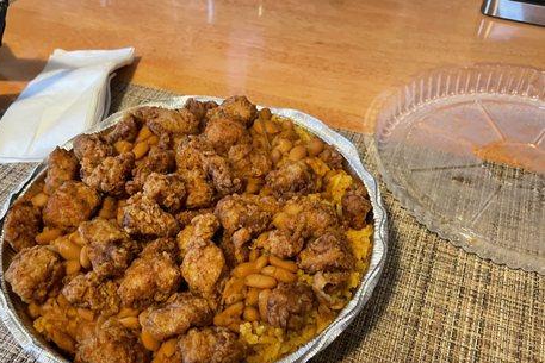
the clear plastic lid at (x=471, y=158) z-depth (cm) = 52.1
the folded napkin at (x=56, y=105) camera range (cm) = 58.4
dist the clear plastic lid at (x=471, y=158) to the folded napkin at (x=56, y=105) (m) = 0.322
